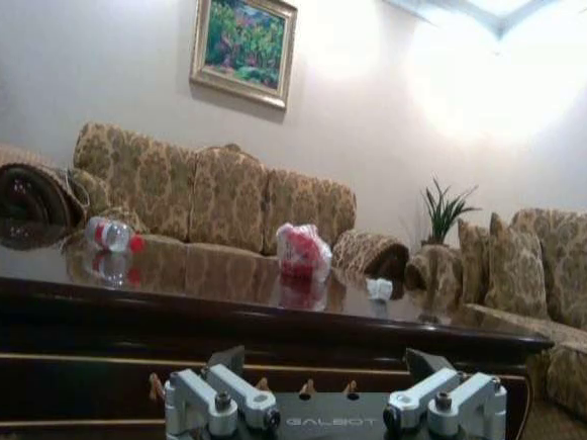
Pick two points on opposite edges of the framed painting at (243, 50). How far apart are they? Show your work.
True size ≈ 78.4 cm
Endpoints: (194, 45), (291, 55)
Size in the image = sqrt((291 - 194)^2 + (55 - 45)^2) = 98 px
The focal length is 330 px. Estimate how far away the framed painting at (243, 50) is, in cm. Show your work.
Distance from the camera = focal length * true size / size in the image = 330 * 78.4 / 98 = 264.0 cm
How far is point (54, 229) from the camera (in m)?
1.130
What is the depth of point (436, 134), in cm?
336.7
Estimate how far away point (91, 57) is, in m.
2.389
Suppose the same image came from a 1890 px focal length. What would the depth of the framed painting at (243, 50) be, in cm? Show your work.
Distance from the camera = focal length * true size / size in the image = 1890 * 78.4 / 98 = 1512.0 cm
